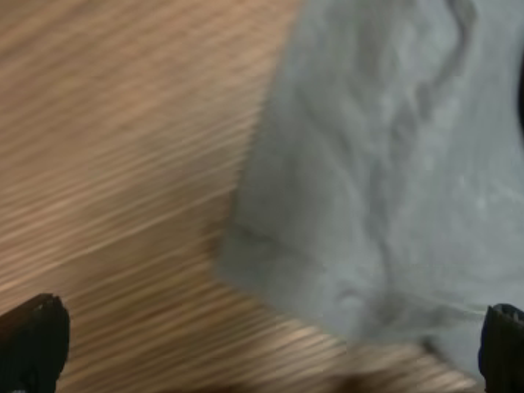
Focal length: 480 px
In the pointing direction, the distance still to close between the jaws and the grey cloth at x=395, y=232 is 8.1 centimeters.
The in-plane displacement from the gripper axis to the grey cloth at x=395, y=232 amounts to 4.6 centimeters to the right and 3.5 centimeters down.
